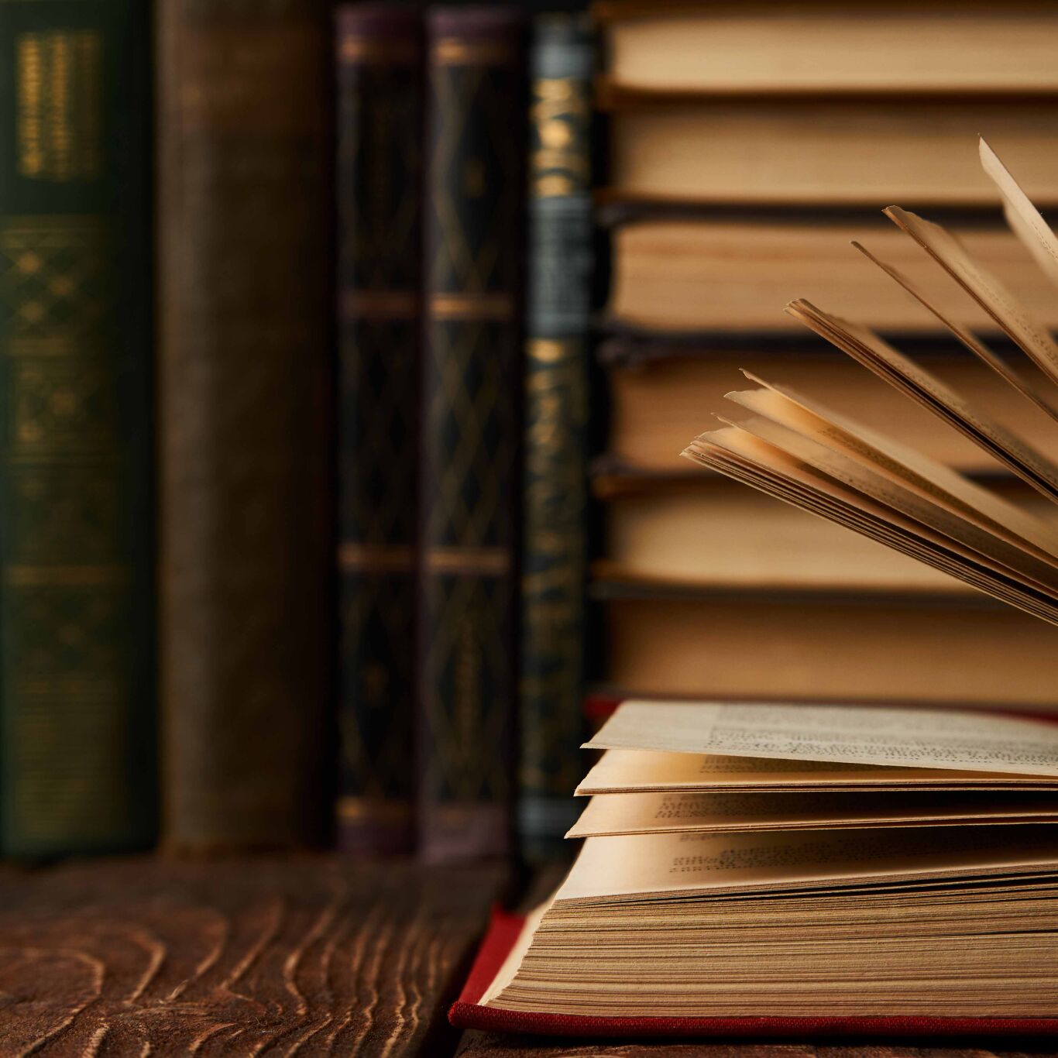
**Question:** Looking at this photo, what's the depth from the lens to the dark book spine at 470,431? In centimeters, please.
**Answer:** 46.1

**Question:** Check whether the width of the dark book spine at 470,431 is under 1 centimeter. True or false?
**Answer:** False

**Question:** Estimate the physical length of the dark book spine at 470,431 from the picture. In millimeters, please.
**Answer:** 205

